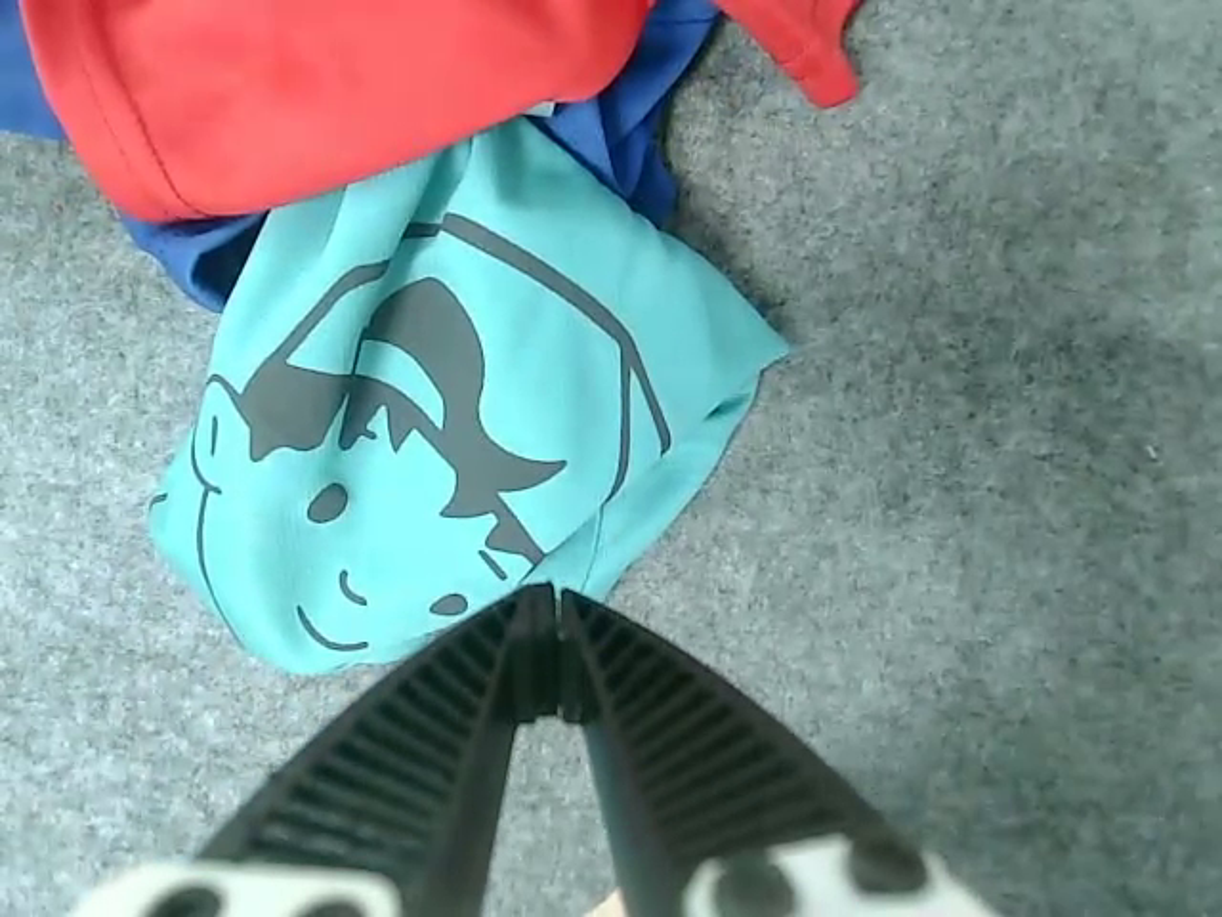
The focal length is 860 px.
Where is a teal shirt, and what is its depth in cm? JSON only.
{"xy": [482, 381], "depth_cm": 19.6}
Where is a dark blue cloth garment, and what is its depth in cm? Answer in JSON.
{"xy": [608, 132], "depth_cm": 21.0}
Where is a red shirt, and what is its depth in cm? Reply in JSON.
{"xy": [218, 106], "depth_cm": 18.2}
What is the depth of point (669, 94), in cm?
23.9
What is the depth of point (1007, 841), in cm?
24.6
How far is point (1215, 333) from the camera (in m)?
0.231
